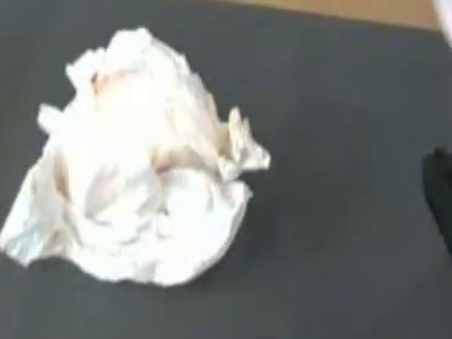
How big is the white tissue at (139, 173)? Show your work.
Real size ≈ 10.6 cm
Endpoints: (39, 125), (240, 222)
Size in pixels = √((240 - 39)² + (222 - 125)²) = 223 px
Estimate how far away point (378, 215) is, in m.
0.256
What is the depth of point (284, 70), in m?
0.307
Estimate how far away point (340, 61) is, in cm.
30.8
